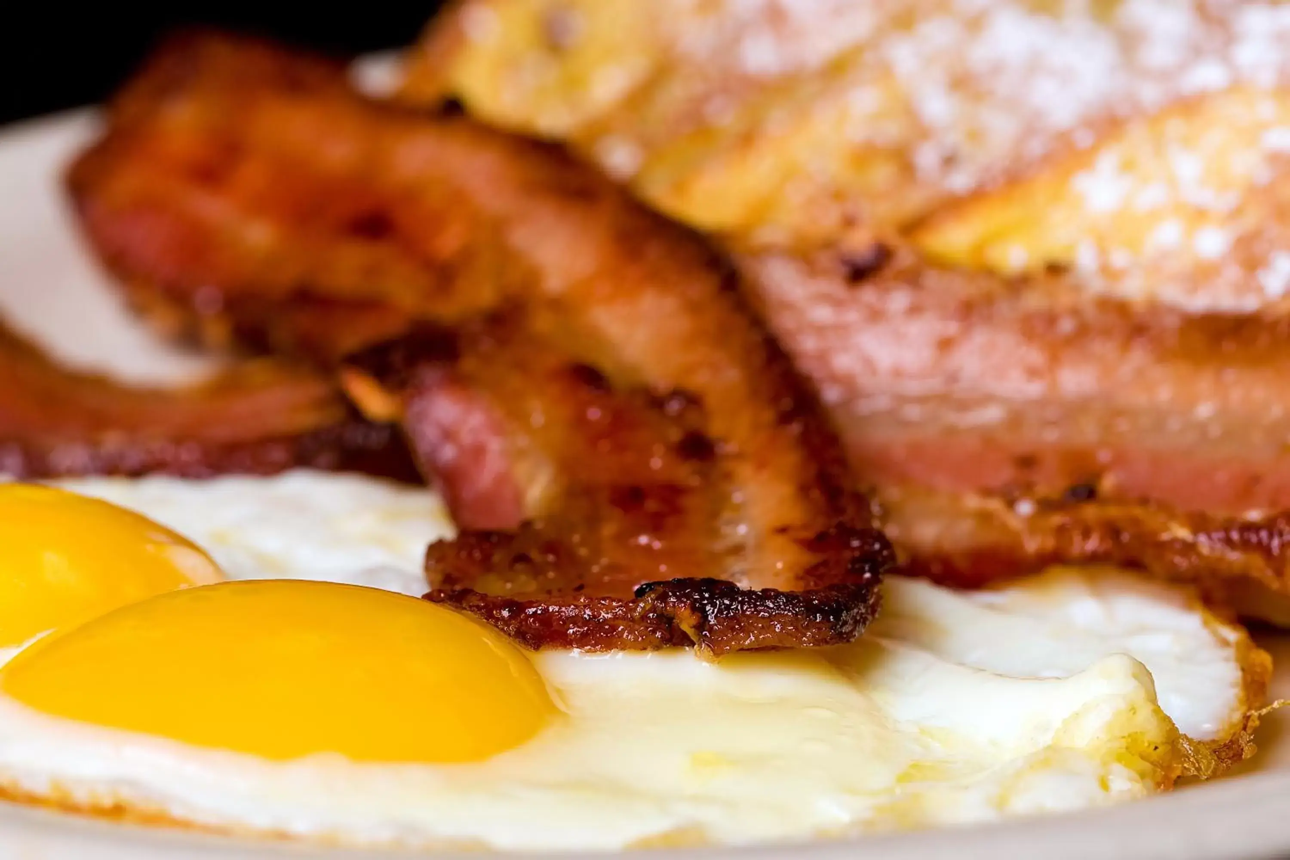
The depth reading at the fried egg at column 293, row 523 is 0.172 meters.
